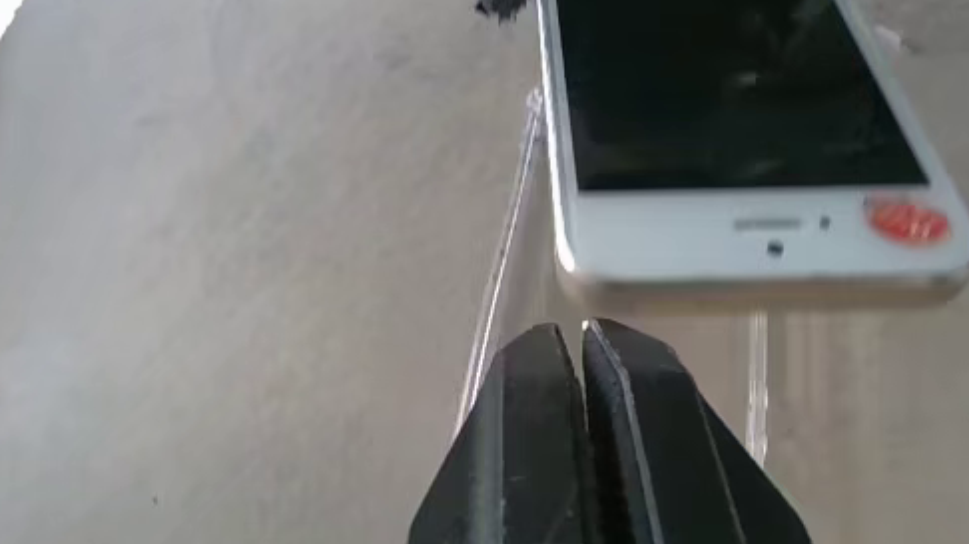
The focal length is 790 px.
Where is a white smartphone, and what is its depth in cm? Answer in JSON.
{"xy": [800, 182], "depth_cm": 12.2}
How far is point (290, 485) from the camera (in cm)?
15.9
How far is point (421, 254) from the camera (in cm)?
18.8
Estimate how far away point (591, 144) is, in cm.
12.9
